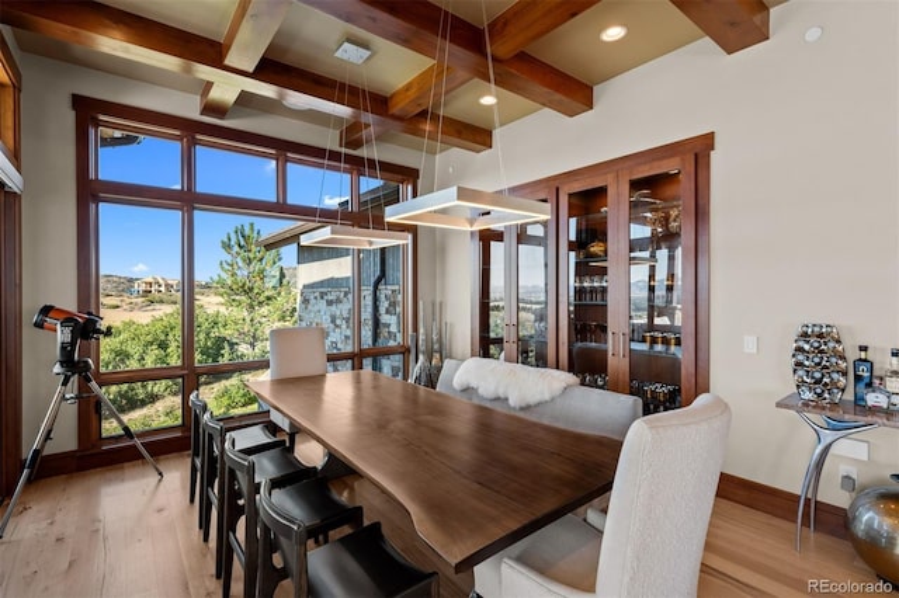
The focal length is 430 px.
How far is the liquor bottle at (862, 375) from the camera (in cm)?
235.4
